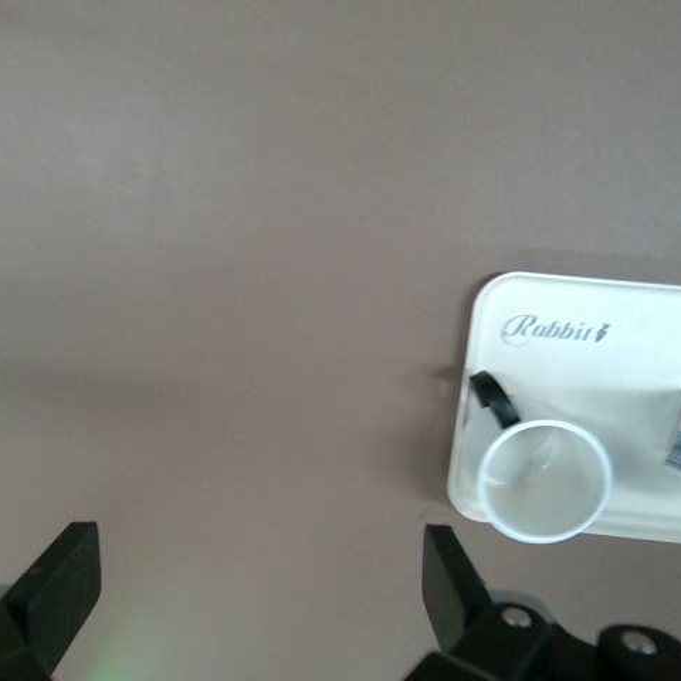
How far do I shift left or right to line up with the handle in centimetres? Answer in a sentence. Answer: Laterally, the handle lies away from the gripper tips by 16 centimetres to the right.
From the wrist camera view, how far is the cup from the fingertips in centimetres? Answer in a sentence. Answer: The gap between the jaw tips and the cup is about 39 centimetres.
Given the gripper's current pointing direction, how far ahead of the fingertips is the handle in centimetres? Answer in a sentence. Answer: The forward offset of the handle from the gripper's fingertips along the gripper's pointing direction is 25 centimetres.
